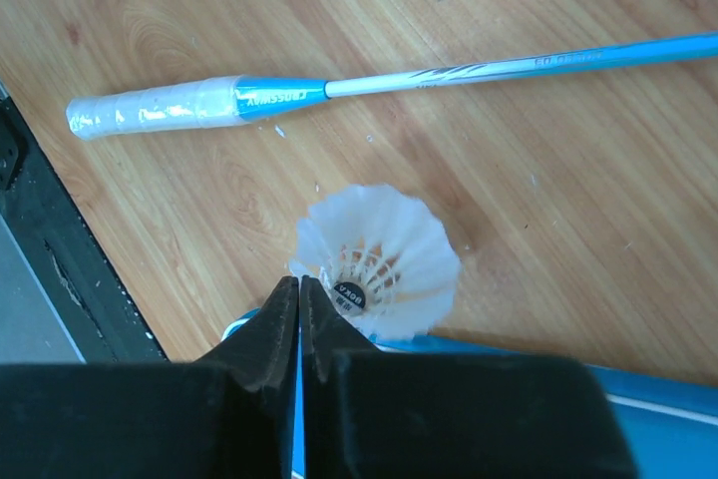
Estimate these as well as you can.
Pushing the white shuttlecock in a straight line until it touches the white racket handle: which way does the white shuttlecock travel in the camera's view, left or right?
Answer: left
If you read the photo like a line of English text, does the white racket handle come before or after the middle?
Answer: before
If a radar at the camera scanned the scene, which of the white shuttlecock or the white racket handle would give the shorter echo delay?
Answer: the white shuttlecock
